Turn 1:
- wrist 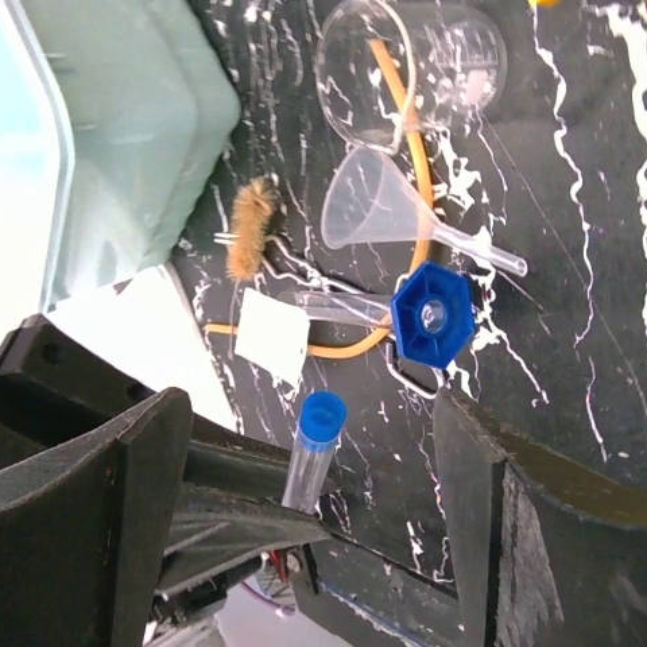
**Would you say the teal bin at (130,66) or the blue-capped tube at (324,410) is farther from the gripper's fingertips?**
the teal bin

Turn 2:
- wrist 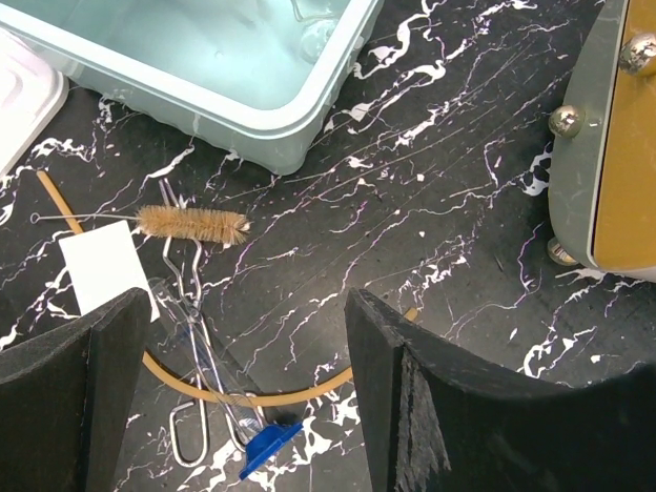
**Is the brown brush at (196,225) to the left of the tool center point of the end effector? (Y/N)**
Y

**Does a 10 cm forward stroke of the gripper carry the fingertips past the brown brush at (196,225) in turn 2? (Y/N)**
N

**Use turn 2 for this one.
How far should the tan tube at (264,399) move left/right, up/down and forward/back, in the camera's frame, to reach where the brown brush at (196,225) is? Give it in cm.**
5.6 cm left; 13.5 cm up; 2.3 cm forward

